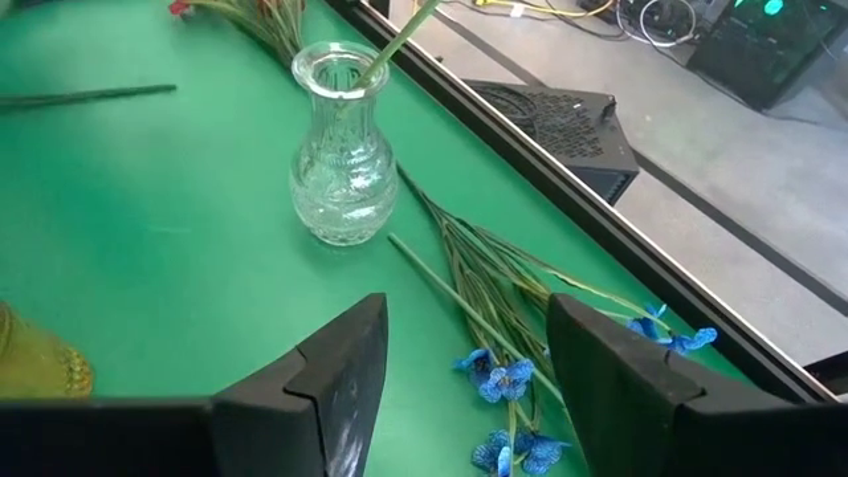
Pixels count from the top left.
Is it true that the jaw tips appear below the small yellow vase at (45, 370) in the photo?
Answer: no
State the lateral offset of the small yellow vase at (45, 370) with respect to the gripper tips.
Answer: 7.9 in left
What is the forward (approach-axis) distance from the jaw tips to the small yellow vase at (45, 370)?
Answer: 3.0 in
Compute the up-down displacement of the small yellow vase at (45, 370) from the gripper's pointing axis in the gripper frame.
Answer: 3.0 in down
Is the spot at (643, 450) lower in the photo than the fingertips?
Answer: yes
